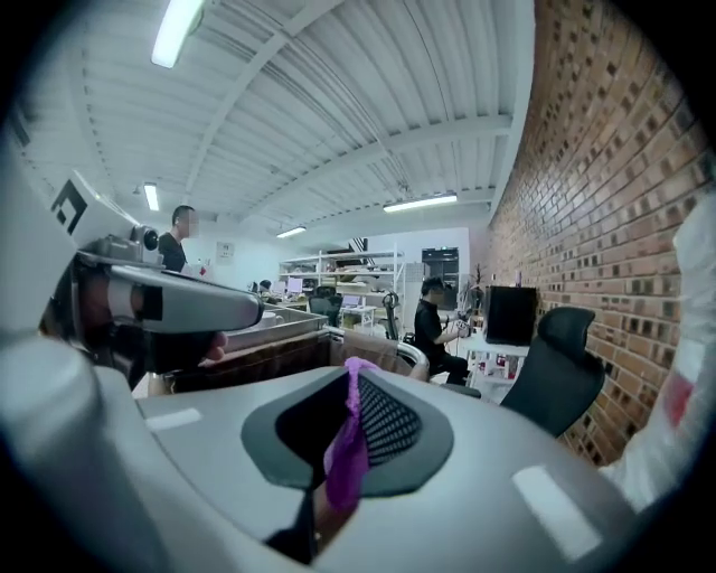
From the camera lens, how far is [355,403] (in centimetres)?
9.4

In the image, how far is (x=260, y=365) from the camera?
376mm

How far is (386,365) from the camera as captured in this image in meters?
0.511

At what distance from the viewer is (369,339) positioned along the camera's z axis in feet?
1.803

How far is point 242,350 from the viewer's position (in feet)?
1.158
